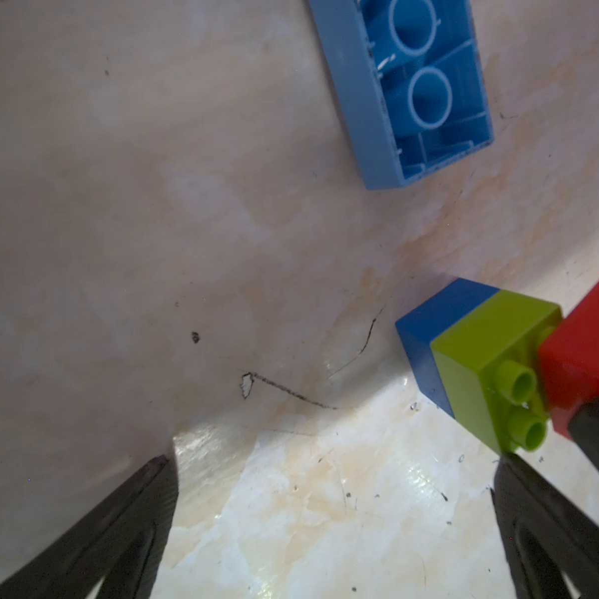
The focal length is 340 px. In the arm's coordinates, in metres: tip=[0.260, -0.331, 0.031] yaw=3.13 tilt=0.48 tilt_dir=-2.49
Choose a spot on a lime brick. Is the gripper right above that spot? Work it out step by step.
Lime brick: pixel (493, 351)
Spot straight below the gripper: (306, 435)
Error right in the picture ≈ 0.042 m
Error up in the picture ≈ 0.034 m
Picture right, in the arm's axes = (cos(yaw), sin(yaw)) = (cos(3.13), sin(3.13)) = (-1.000, 0.012)
Picture up, in the arm's axes = (-sin(yaw), cos(yaw)) = (-0.012, -1.000)
Move = error right * picture right + error up * picture up = 0.042 * (-1.000, 0.012) + 0.034 * (-0.012, -1.000) = (-0.042, -0.033) m
Goal = tip + move = (0.260, -0.331) + (-0.042, -0.033) = (0.218, -0.364) m
Length of the move = sqrt((-0.042)^2 + (-0.033)^2) = 0.053 m
Lined up (within 0.02 m)? 0.053 >= 0.02, so no
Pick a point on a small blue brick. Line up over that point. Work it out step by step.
Small blue brick: pixel (432, 326)
Spot straight below the gripper: (306, 435)
Error right in the picture ≈ 0.039 m
Error up in the picture ≈ 0.034 m
Picture right, in the arm's axes = (cos(yaw), sin(yaw)) = (cos(3.13), sin(3.13)) = (-1.000, 0.012)
Picture up, in the arm's axes = (-sin(yaw), cos(yaw)) = (-0.012, -1.000)
Move = error right * picture right + error up * picture up = 0.039 * (-1.000, 0.012) + 0.034 * (-0.012, -1.000) = (-0.039, -0.034) m
Goal = tip + move = (0.260, -0.331) + (-0.039, -0.034) = (0.221, -0.365) m
Length of the move = sqrt((-0.039)^2 + (-0.034)^2) = 0.052 m
Lined up before the move (within 0.02 m)? 0.052 >= 0.02, so no
